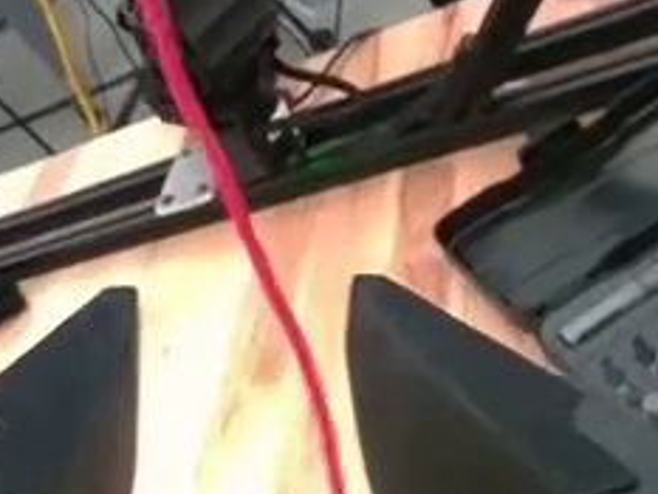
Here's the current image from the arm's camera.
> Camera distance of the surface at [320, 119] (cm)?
63.2
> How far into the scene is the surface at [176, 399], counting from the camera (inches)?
21.1
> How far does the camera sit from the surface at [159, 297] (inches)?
24.3
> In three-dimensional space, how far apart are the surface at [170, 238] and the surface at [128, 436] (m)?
0.584
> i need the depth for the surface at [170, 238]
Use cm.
66.6
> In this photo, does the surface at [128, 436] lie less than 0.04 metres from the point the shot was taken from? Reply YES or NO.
NO
